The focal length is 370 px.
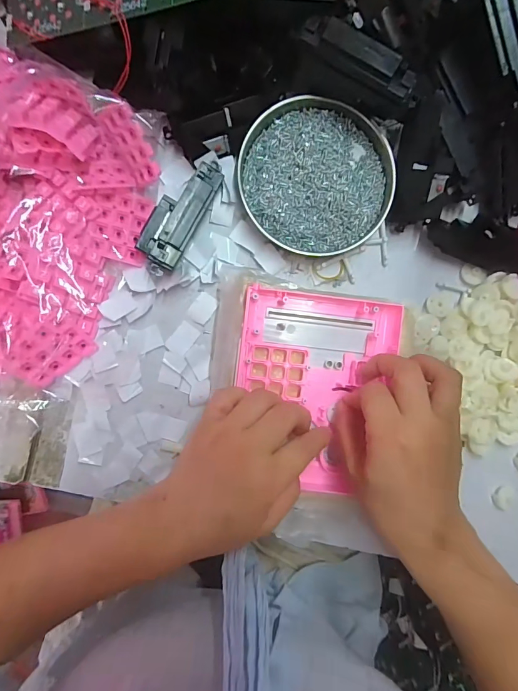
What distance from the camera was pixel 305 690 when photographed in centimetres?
23.9

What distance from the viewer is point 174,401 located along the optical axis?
1.138ft

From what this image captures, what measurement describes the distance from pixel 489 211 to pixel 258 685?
412 millimetres

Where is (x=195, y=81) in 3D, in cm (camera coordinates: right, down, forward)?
(-5.3, -21.9, 31.1)

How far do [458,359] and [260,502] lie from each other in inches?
9.01

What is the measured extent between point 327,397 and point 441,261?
0.177m

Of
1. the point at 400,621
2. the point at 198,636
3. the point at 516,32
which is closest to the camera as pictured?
the point at 198,636

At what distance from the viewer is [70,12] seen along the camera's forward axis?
0.279 m

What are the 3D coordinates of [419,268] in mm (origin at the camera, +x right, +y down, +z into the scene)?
(155, -74, 361)

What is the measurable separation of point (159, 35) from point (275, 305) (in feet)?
0.686

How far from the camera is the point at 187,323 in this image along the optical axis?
1.129 feet

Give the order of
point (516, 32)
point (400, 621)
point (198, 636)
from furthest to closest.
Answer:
point (400, 621) → point (516, 32) → point (198, 636)

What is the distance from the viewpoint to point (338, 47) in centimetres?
27.4

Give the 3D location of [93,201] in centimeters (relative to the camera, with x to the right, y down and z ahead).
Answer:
(-14.1, -12.3, 31.9)

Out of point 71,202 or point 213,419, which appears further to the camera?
point 71,202

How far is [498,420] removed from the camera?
0.360 metres

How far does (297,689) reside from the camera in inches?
9.37

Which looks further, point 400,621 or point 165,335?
point 400,621

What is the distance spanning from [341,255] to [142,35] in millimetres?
225

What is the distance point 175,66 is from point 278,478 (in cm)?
30.2

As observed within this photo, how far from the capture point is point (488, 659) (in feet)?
0.876

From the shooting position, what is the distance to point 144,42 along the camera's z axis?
10.44 inches
